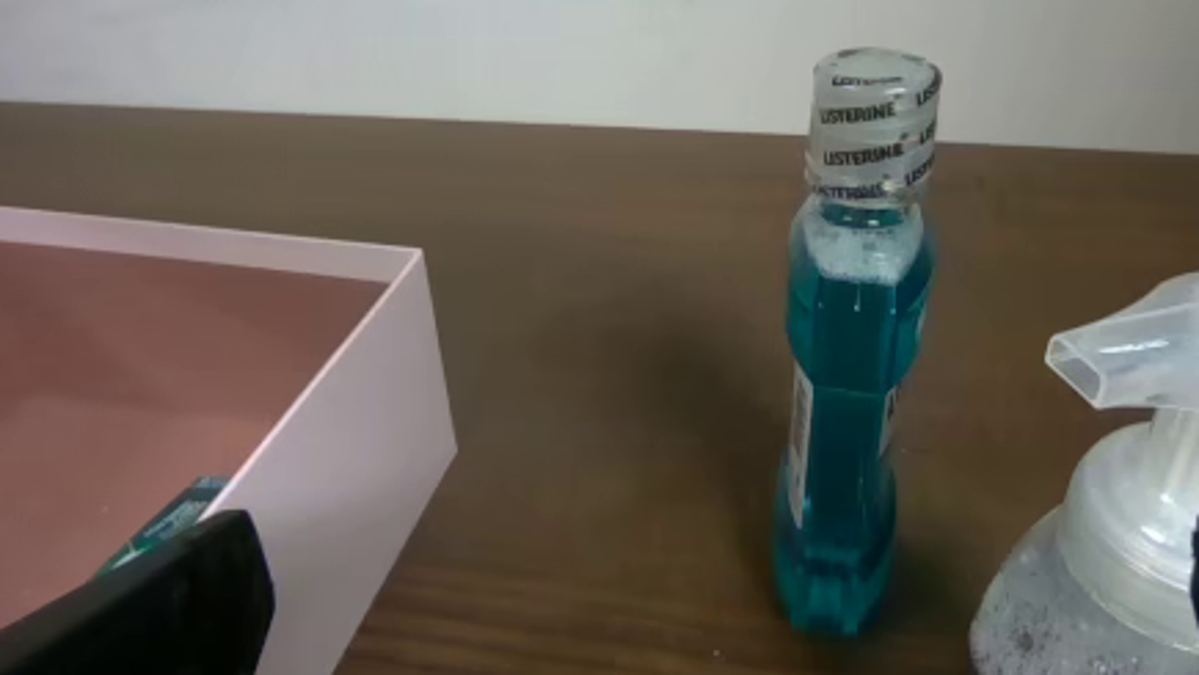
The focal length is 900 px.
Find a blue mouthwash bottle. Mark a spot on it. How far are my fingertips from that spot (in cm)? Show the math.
Where the fingertips would meet: at (692, 559), depth ≈ 9.5 cm
Blue mouthwash bottle: at (858, 235), depth ≈ 21.7 cm
Forward = object depth − fingertip depth = 21.7 − 9.5 = 12.2 cm
Right of the fingertips ≈ 4.0 cm
Down from the fingertips ≈ -3.4 cm
Distance = √(forward² + right² + down²) = √(12.2² + 4.0² + (-3.4)²) = 13.3 cm
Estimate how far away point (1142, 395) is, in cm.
13.7
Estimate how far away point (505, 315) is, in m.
0.433
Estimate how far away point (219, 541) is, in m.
0.083
